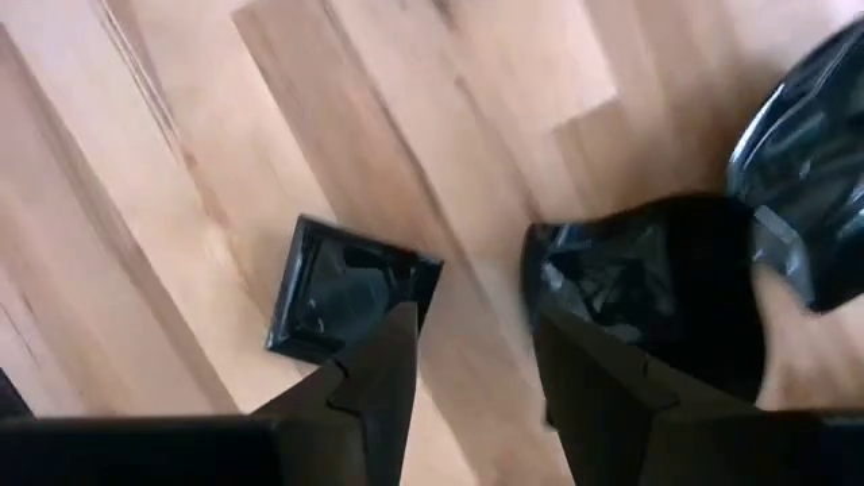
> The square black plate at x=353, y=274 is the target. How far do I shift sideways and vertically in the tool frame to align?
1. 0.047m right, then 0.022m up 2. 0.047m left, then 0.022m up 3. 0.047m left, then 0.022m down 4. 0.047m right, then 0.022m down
3
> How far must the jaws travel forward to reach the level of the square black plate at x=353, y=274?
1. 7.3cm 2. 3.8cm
1
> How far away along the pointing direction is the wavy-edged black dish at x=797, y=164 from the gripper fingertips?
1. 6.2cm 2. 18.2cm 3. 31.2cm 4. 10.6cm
1
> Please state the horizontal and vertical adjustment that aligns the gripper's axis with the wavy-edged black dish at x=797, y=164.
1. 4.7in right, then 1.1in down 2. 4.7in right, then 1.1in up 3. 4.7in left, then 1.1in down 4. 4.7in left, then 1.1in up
2
